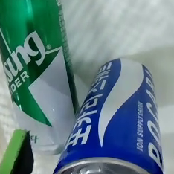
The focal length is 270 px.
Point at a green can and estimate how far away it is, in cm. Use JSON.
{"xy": [32, 56], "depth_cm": 17.6}
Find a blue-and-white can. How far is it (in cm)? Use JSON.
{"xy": [117, 123], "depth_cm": 12.5}
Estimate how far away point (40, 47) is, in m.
0.177
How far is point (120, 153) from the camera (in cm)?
10.5
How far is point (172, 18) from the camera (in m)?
0.205
